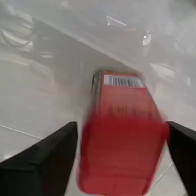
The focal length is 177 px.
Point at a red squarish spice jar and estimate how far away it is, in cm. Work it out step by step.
Location: (121, 131)
Opposite edges: (82, 130), (165, 140)
Size in the image = √((165 - 82)² + (140 - 130)²) = 84 px
Real size ≈ 4.7 cm
Depth = focal length · real size / size in the image = 177 · 4.7 / 84 = 9.9 cm
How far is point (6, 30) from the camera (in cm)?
14.5
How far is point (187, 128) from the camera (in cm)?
9.4
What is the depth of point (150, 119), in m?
0.097
